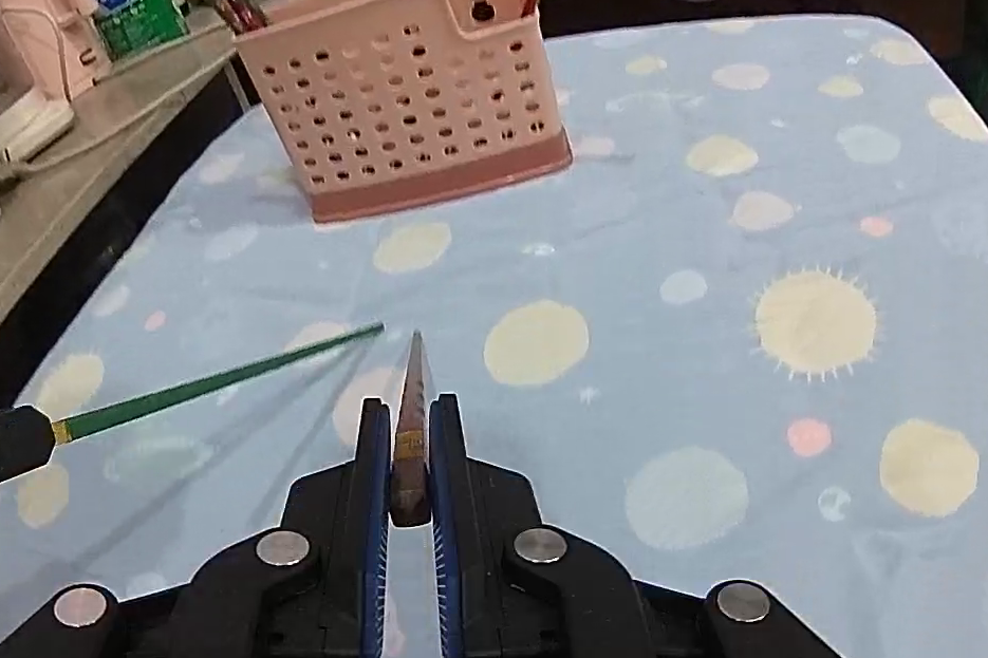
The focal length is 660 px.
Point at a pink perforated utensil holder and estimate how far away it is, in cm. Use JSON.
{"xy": [401, 93], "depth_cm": 39.2}
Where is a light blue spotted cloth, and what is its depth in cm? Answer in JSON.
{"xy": [830, 394], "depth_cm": 23.4}
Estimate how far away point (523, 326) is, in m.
0.326
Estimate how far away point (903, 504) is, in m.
0.184
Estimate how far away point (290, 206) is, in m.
0.496
